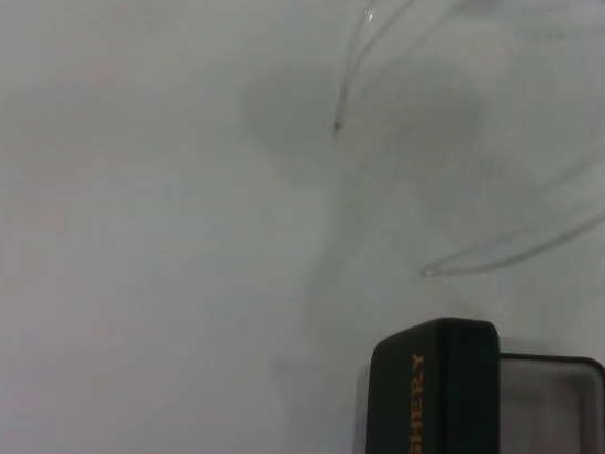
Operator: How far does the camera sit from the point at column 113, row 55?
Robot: The camera is 0.359 m from the point at column 113, row 55.
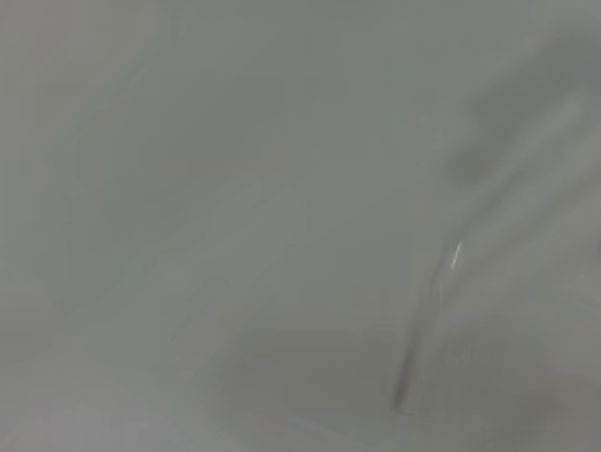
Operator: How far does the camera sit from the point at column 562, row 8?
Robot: The camera is 0.481 m from the point at column 562, row 8.
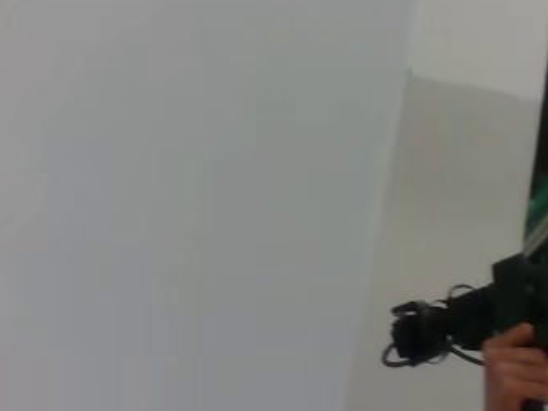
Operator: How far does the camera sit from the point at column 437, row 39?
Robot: The camera is 2.173 m from the point at column 437, row 39.
